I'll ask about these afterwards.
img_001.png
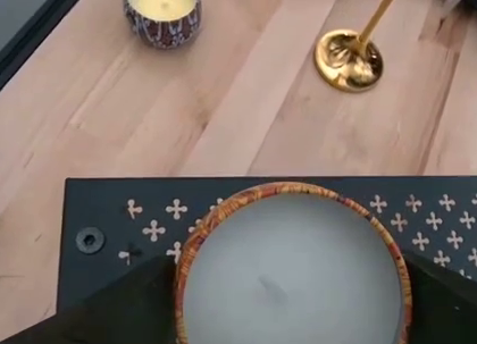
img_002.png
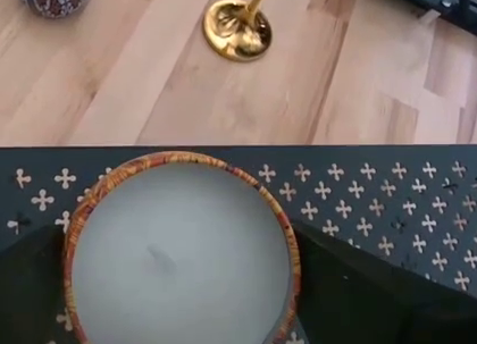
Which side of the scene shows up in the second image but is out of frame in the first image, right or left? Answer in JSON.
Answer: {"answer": "right"}
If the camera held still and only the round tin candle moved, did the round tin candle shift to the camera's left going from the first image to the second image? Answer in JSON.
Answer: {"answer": "yes"}
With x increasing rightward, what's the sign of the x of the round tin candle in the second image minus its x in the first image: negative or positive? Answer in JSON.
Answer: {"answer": "negative"}
